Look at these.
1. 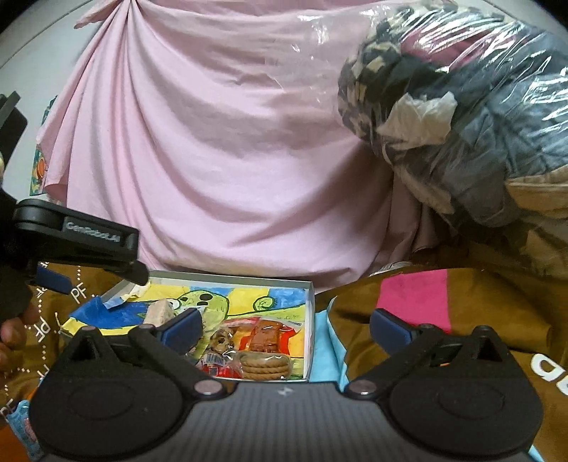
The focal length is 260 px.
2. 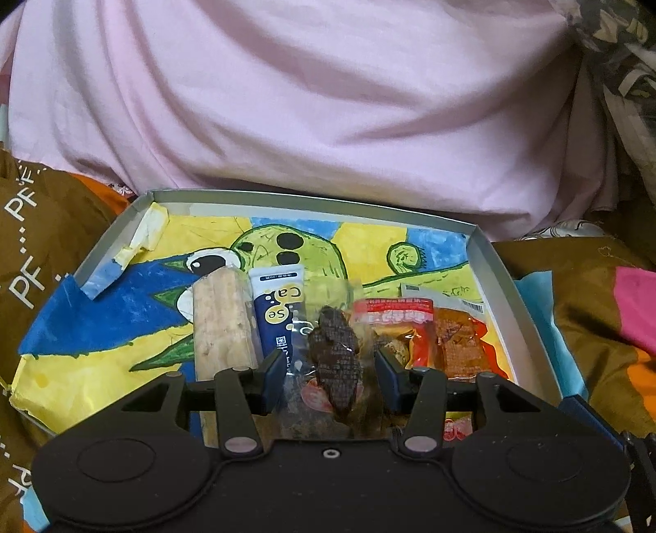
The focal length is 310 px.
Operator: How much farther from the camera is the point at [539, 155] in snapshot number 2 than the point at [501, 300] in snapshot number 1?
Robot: 6.2 centimeters.
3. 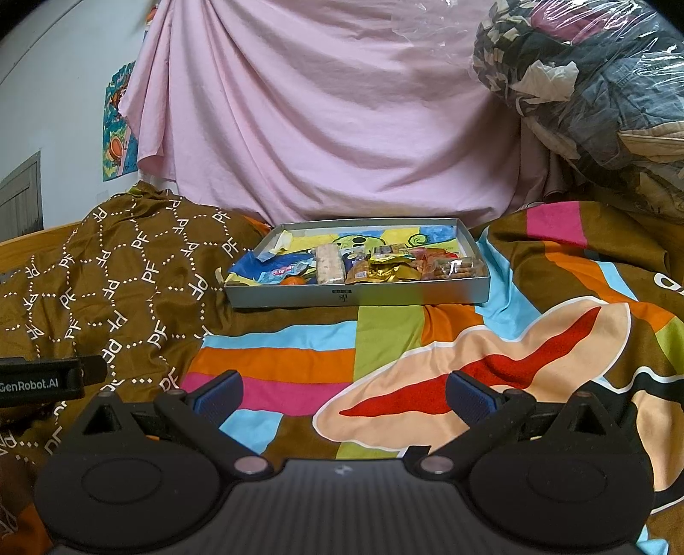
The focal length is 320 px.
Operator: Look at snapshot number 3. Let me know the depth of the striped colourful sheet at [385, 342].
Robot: 33.9 centimeters.
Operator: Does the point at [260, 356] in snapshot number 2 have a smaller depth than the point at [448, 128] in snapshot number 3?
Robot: Yes.
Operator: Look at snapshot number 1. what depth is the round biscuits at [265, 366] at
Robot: 23.1 centimeters.
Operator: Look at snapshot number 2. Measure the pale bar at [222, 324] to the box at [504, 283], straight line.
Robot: 22.7 centimeters.
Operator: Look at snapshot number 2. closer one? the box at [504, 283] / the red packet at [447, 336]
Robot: The red packet.
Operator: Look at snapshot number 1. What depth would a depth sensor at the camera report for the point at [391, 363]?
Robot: 6.6 centimeters.
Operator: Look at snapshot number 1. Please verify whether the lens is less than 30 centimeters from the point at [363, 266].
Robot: No.
